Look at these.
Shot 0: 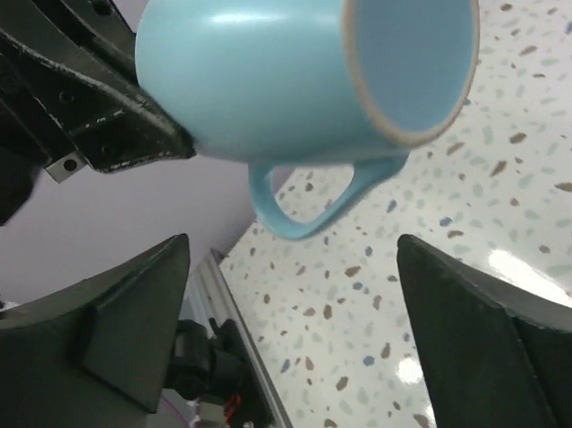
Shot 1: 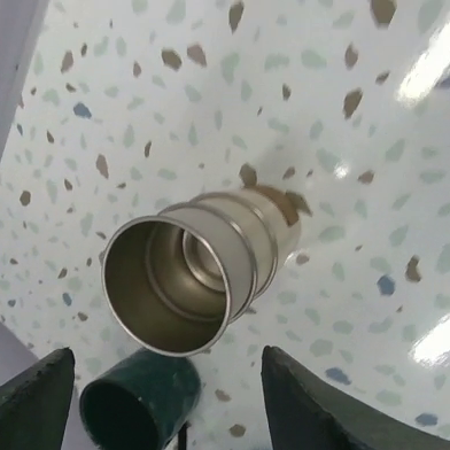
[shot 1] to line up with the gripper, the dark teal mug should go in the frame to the right.
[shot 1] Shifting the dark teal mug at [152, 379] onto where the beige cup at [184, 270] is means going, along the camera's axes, 3.0 cm right, 9.4 cm up and 8.6 cm back.
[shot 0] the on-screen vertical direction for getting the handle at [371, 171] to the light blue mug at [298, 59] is up
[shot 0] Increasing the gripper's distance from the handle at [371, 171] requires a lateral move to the left.
